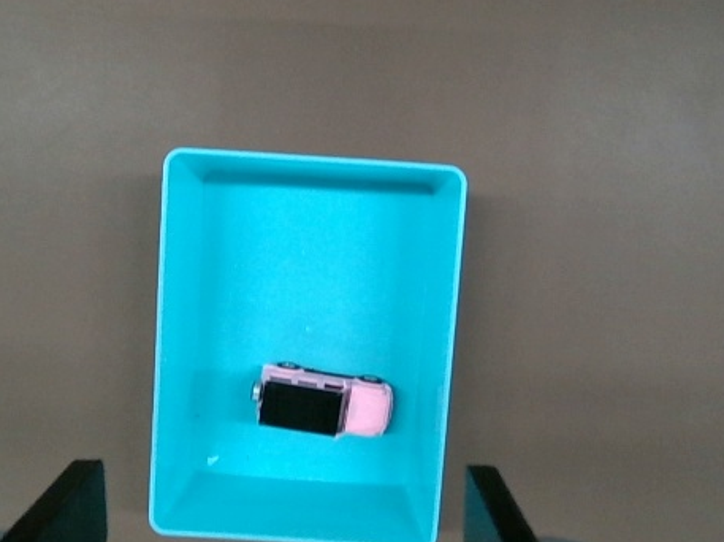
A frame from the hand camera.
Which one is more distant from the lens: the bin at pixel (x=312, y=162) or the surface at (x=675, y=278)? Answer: surface at (x=675, y=278)
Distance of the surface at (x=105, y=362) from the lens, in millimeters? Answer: 578
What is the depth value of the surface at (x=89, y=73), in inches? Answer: 21.7
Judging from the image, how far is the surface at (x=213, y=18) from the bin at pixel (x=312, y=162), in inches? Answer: 7.4
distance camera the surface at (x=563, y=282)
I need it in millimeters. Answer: 585
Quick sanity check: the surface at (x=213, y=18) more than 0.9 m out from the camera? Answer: No.
